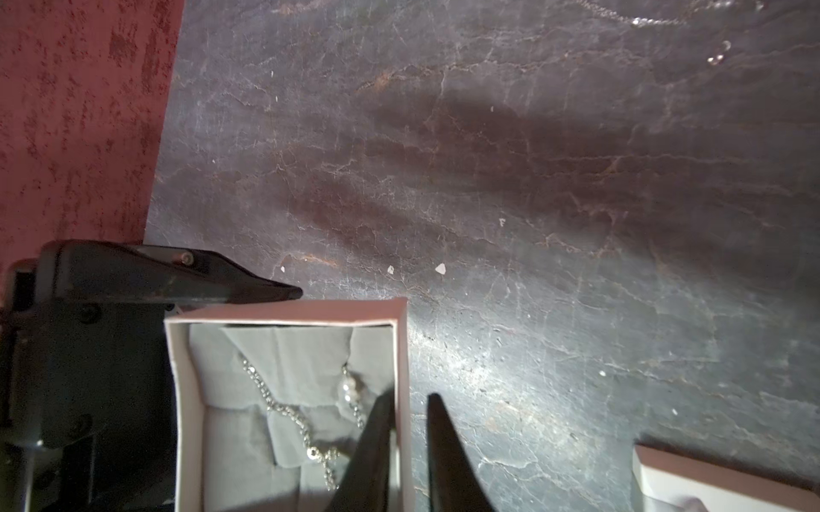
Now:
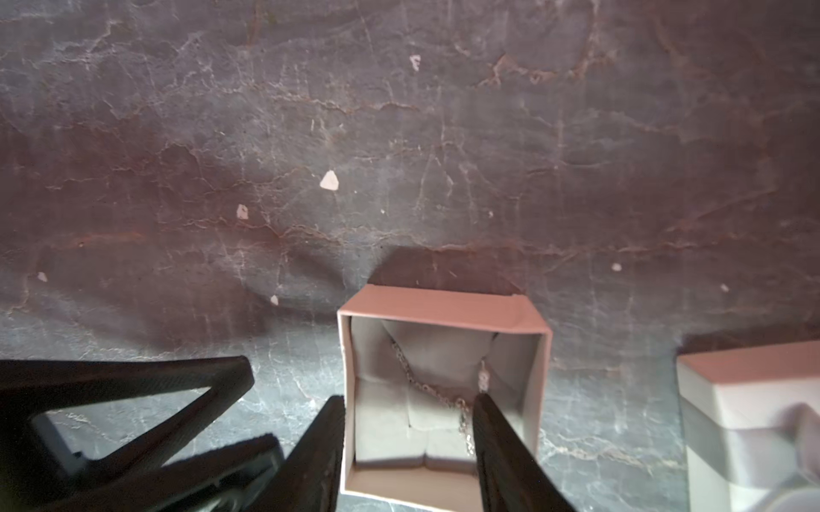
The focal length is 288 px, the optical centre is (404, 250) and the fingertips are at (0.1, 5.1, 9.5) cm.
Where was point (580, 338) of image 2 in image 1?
[571, 409]
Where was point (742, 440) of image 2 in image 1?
[653, 506]
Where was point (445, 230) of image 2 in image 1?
[500, 316]
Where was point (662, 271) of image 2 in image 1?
[632, 386]
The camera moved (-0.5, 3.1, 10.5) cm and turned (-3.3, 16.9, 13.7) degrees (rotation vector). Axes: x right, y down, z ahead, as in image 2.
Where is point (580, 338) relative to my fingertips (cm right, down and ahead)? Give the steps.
In image 1: (571, 409)
Lens distortion: small
Corrected for the turn = (571, 409) rotated by (3.3, -16.9, -13.7) degrees = (495, 342)
Shift in x = 495 - 580 = -85 px
Pixels from centre = 495 - 404 = 91 px
Depth = (focal length × move right - pixels from centre × move ahead) / shift = (288 × (-0.5) - 91 × 10.5) / (-85) = (-144 - 955.5) / (-85) = -1099.5 / (-85) = 12.9 cm
Right of the camera ≈ 7.9 cm
Down from the camera ≈ 3.7 cm
From the fingertips = (right, down, depth) - fingertips = (7.9, 3.7, 12.9) - (0.1, 5.1, 9.5) = (7.8, -1.4, 3.4) cm
Would closing now pinch that exact spot? no
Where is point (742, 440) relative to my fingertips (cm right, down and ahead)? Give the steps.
In image 1: (653, 506)
Lens distortion: small
Corrected for the turn = (653, 506) rotated by (3.3, -16.9, -13.7) degrees = (563, 392)
Shift in x = 563 - 742 = -179 px
Pixels from centre = 563 - 404 = 159 px
Depth = (focal length × move right - pixels from centre × move ahead) / shift = (288 × (-0.5) - 159 × 10.5) / (-179) = (-144 - 1669.5) / (-179) = -1813.5 / (-179) = 10.1 cm
Right of the camera ≈ 11.9 cm
Down from the camera ≈ 6.3 cm
From the fingertips = (right, down, depth) - fingertips = (11.9, 6.3, 10.1) - (0.1, 5.1, 9.5) = (11.8, 1.2, 0.6) cm
Would closing now pinch that exact spot? no
